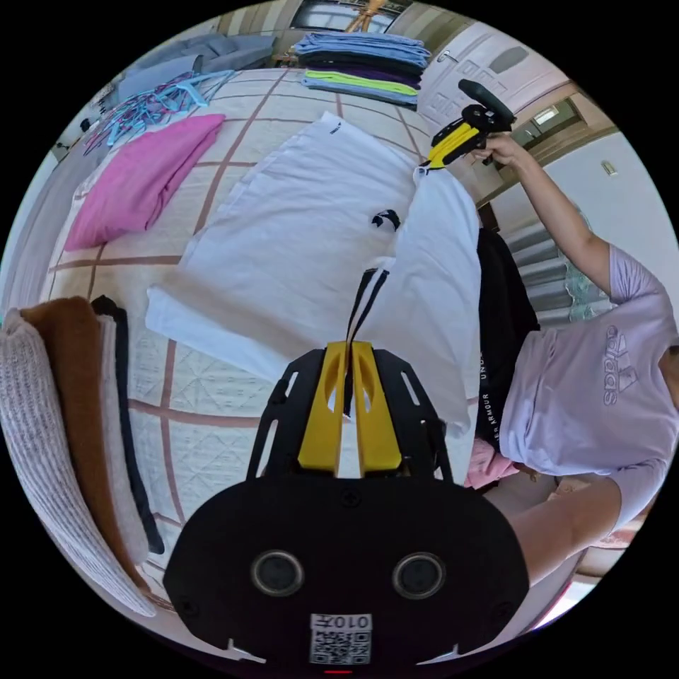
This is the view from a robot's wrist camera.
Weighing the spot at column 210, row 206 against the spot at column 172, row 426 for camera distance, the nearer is the spot at column 172, row 426.
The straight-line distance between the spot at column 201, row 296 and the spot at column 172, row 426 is 15.7 cm.
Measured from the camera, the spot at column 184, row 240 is 18.4 cm away.
